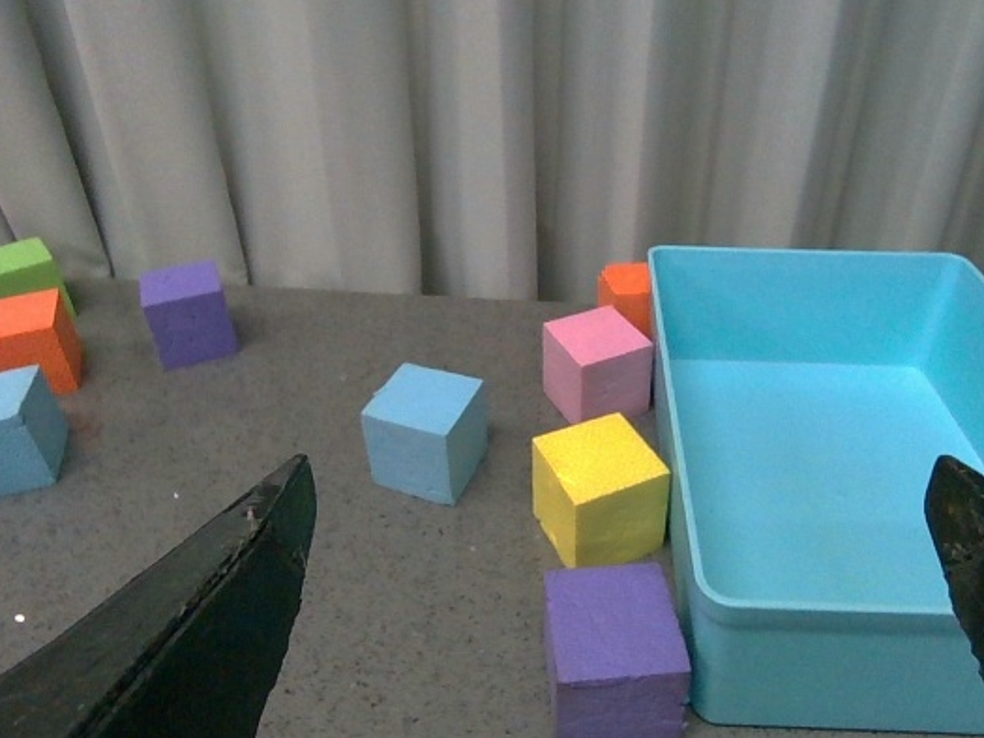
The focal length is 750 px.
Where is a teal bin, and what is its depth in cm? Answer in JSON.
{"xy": [820, 373], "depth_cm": 60.7}
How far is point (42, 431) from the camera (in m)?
0.49
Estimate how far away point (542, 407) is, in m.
0.57
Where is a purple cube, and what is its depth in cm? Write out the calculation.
Location: (611, 632)
Edges: (547, 664), (687, 652)
Span in the image = sqrt((687 - 547)^2 + (664 - 652)^2) = 141 px
Physical span: about 6.0 cm
Depth = focal length * physical span / span in the image = 750 * 6.0 / 141 = 31.9 cm
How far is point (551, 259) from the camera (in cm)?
74.0
